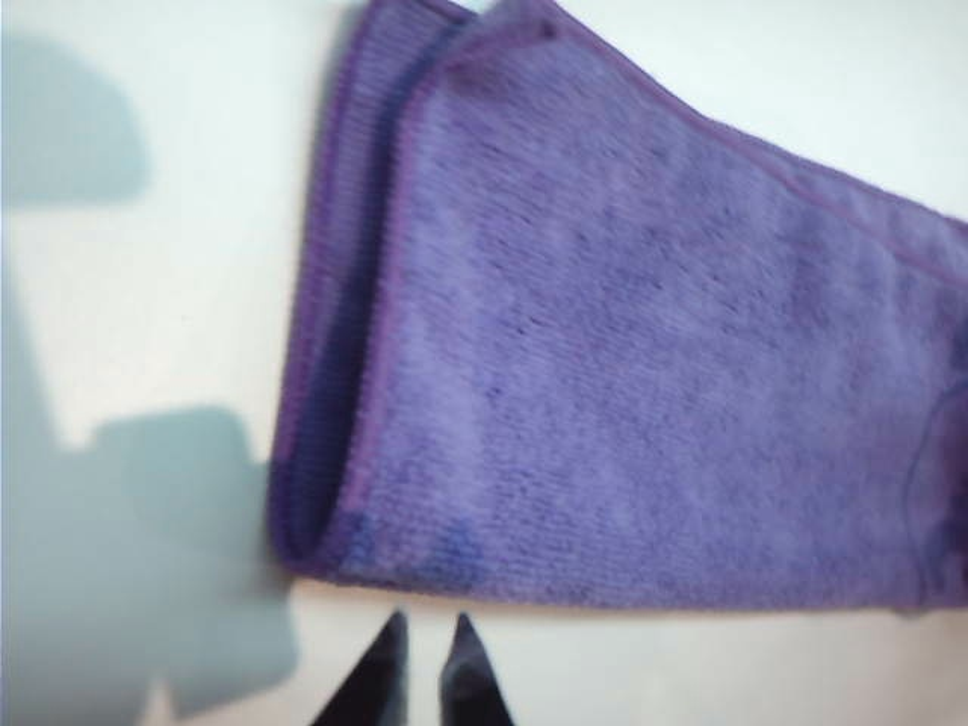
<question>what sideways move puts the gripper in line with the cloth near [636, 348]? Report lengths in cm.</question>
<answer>4.7 centimeters to the right</answer>
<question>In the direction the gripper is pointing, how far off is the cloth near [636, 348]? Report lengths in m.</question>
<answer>approx. 0.106 meters</answer>
